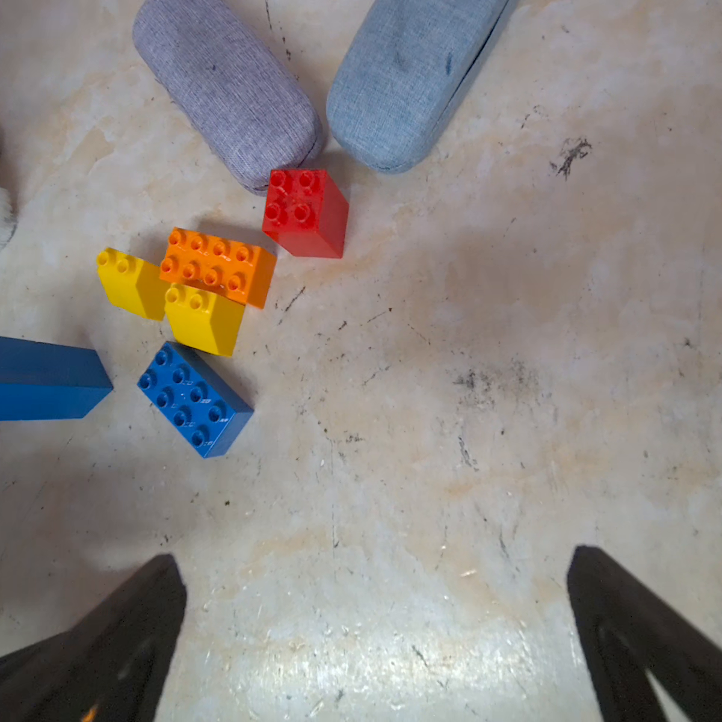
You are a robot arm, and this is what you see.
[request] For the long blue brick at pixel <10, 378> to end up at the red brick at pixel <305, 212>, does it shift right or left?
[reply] Right.
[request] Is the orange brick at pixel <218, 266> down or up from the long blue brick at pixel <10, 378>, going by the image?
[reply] Up.
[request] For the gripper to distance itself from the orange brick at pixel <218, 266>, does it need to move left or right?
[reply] Right.
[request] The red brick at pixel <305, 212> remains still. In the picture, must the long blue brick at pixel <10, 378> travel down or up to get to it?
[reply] Up.
